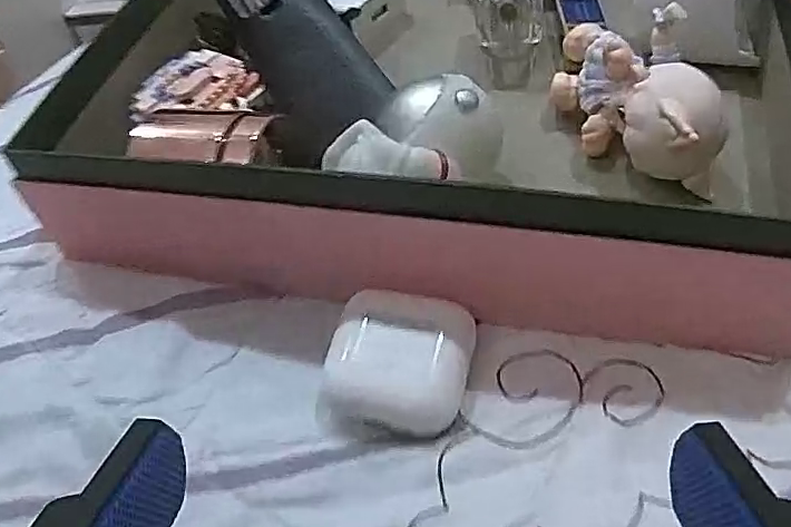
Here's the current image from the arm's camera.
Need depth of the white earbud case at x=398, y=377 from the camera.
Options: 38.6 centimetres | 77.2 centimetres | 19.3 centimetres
19.3 centimetres
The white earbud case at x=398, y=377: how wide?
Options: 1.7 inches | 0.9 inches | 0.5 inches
1.7 inches
